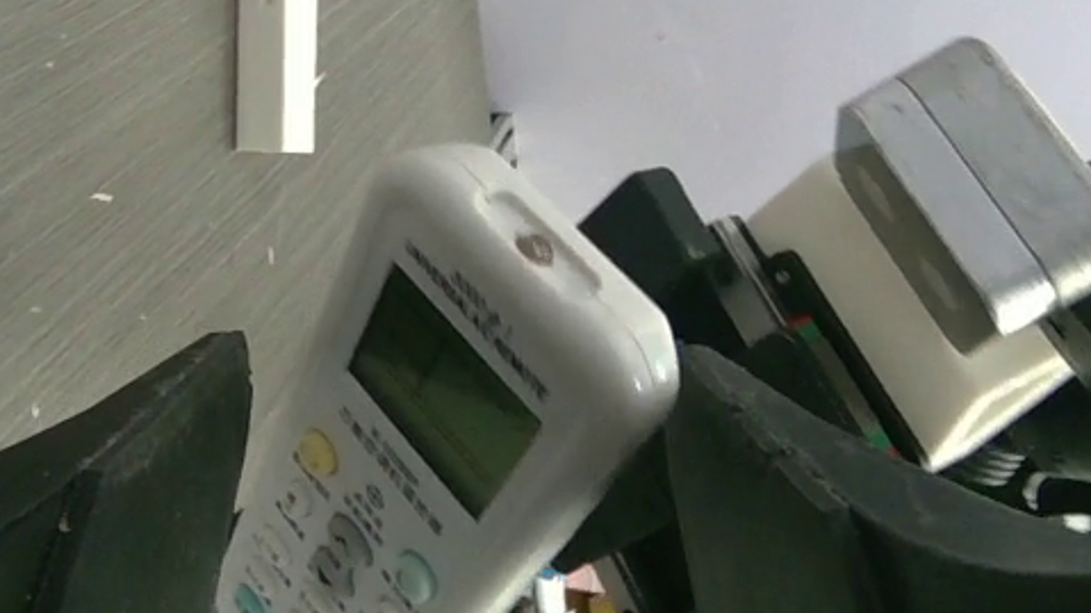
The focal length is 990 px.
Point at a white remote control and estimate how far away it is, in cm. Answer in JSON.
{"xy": [465, 418], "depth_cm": 12.9}
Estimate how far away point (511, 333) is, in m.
0.120
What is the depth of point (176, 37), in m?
0.385
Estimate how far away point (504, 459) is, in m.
0.127
